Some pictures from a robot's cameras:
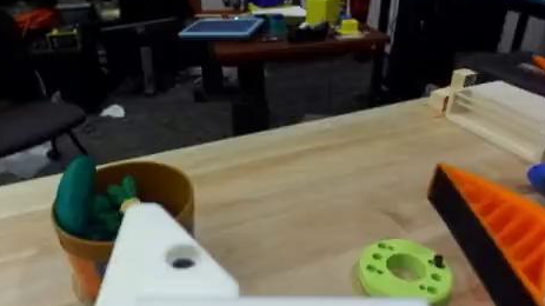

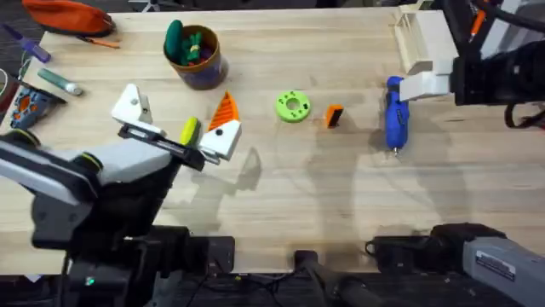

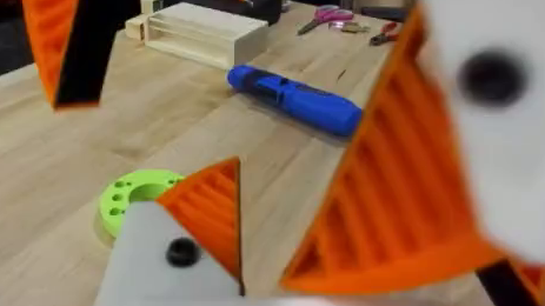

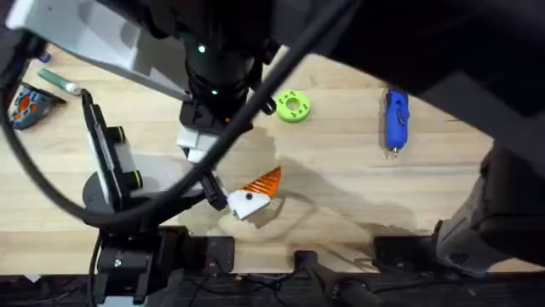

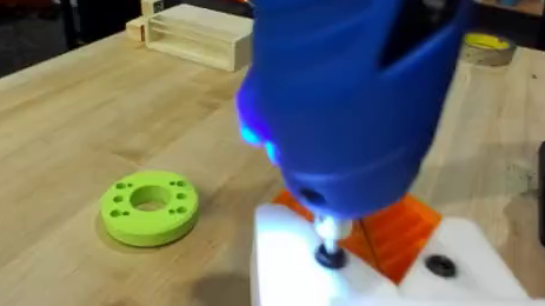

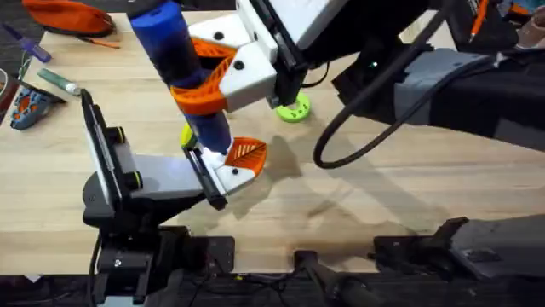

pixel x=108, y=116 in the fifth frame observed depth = 2 ft.
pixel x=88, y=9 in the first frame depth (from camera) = 12 ft.
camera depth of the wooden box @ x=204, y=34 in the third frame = 2 ft.
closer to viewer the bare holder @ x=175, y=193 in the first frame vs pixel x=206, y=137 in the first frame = The bare holder @ x=175, y=193 in the first frame.
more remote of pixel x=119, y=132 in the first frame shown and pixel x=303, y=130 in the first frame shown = Pixel x=119, y=132 in the first frame shown.
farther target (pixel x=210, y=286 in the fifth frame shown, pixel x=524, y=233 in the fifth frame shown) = Pixel x=524, y=233 in the fifth frame shown.
